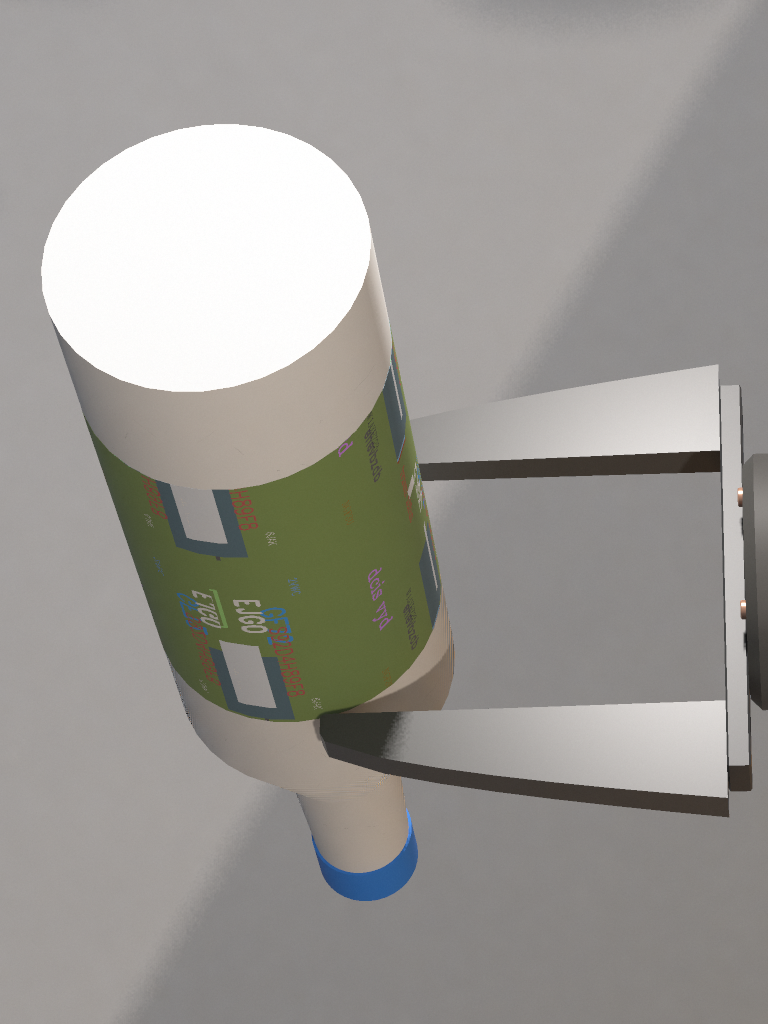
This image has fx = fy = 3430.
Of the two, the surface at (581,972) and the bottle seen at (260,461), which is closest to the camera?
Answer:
the bottle seen at (260,461)
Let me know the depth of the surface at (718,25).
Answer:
approx. 210.2 centimeters
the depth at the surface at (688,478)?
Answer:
approx. 208.6 centimeters
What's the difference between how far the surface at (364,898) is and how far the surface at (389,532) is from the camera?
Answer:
approx. 18.2 centimeters
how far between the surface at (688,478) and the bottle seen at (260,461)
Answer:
approx. 131.8 centimeters
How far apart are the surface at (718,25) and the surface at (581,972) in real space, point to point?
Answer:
approx. 58.3 centimeters
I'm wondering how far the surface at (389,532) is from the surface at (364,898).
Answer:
approx. 21.3 centimeters
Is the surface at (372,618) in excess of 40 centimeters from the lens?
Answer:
yes
